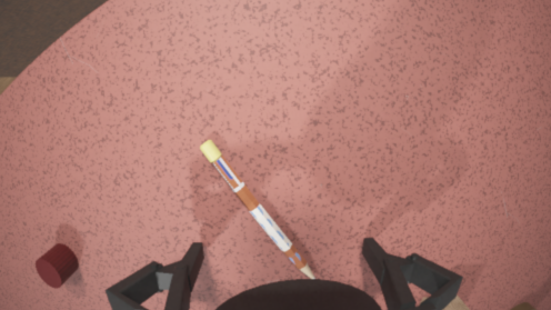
the pencil at [254, 207] depth value:
0.158 m
depth at the cap at [57, 266]:
0.150 m
distance the pencil at [254, 207] to the cap at [57, 266]:
0.153 m
the point at [291, 191] camera distance:
0.165 m
depth to the point at [170, 17]:
0.140 m
the point at [174, 0] observed depth:
0.138 m
Euclidean the point at [291, 191]–the point at [170, 17]:
0.124 m
